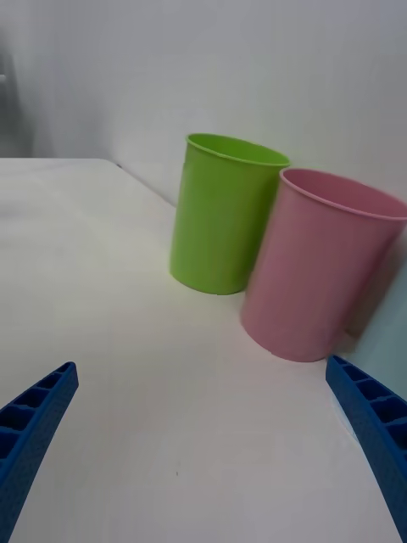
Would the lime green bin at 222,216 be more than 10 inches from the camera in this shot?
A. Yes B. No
A

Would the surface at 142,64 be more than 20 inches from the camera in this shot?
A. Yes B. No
A

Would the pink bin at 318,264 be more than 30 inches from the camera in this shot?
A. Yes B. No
B

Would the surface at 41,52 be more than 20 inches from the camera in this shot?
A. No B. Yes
B

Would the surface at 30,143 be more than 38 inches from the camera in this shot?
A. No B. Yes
B

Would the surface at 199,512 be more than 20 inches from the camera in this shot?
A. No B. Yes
A

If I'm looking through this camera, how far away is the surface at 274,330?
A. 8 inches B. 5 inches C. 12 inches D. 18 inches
D

